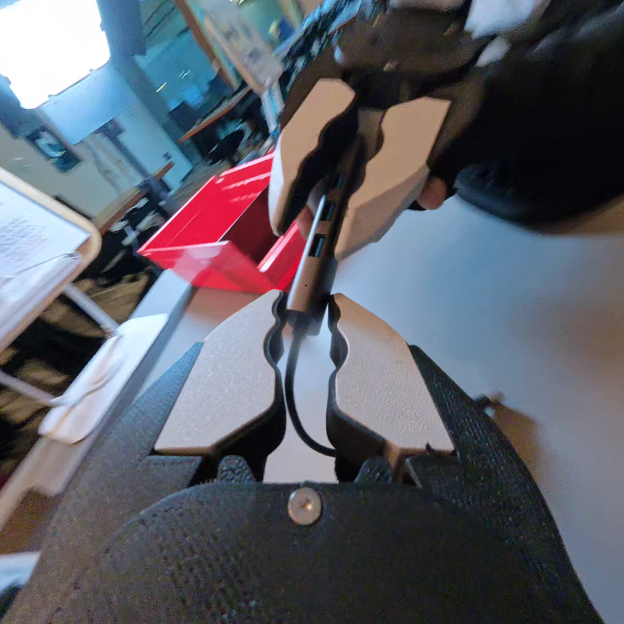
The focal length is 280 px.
**Of point (354, 315) and point (207, 260), which is a longer way from the camera?**
point (207, 260)

**Of point (60, 308) and point (435, 74), which is a longer way from the camera?**
point (60, 308)

**Need depth of point (377, 59) from the camera. (Unit: centimeters) Roughly is fine.**
15 centimetres

**What's the spatial distance between point (328, 140) and point (435, 74), in centimeters? Roughly is fine.**
6 centimetres

